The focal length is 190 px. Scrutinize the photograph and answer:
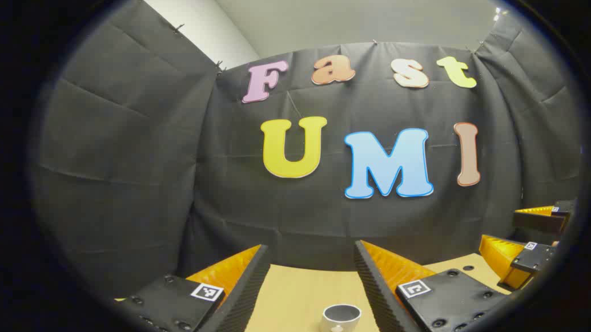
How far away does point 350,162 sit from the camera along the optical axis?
0.72 metres

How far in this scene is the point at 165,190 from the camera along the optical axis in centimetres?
74.2

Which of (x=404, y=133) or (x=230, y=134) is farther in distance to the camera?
(x=230, y=134)

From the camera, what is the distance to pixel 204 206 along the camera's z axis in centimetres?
92.5

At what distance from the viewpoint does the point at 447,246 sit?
508mm

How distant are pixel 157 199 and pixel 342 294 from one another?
902 mm

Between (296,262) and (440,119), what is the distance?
1.01m

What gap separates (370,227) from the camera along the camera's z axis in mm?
665

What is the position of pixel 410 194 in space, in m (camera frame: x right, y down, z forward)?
(0.464, 0.133, 0.631)

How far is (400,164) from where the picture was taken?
657mm

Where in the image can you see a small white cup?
[341,318]

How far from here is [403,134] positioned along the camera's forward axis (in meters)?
0.67

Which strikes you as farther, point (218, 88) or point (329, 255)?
point (218, 88)

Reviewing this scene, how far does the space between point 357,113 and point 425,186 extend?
471 mm

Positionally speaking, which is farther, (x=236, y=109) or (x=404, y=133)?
(x=236, y=109)

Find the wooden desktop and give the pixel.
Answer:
(294, 301)

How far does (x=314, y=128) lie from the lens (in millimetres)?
807

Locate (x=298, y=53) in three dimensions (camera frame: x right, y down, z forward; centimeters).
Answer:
(0.9, -78.0, 92.1)

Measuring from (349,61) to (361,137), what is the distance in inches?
19.93
